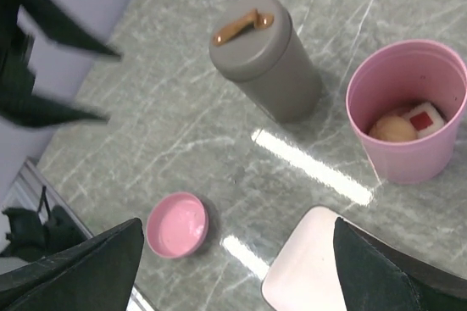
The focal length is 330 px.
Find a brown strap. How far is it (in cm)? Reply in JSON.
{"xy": [261, 21], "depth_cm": 37.8}
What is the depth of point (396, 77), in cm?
36.8
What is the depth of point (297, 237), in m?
0.454
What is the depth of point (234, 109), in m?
0.581
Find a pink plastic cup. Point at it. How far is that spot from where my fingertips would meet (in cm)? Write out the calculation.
Where the fingertips would meet: pixel (235, 227), depth ≈ 14.9 cm
Pink plastic cup: pixel (412, 72), depth ≈ 36.2 cm
Forward = object depth − fingertip depth = 36.2 − 14.9 = 21.3 cm
Right of the fingertips ≈ 18.5 cm
Down from the fingertips ≈ -14.2 cm
Distance = √(forward² + right² + down²) = √(21.3² + 18.5² + (-14.2)²) = 31.6 cm
